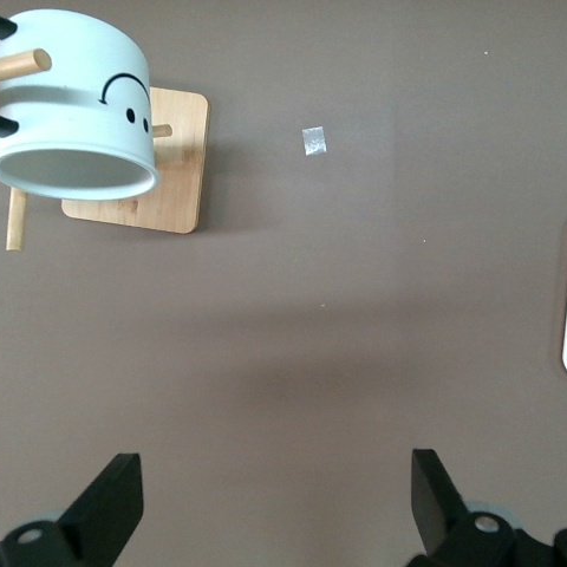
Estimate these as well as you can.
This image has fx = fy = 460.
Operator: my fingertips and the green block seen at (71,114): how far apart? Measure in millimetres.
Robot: I can't see the green block here.
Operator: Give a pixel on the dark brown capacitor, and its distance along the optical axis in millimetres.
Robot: This image doesn't seem to have a dark brown capacitor in it.
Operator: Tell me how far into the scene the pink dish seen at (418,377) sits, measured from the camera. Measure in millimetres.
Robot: There isn't a pink dish in this view.
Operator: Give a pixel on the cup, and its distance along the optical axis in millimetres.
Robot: (75,105), 252 mm
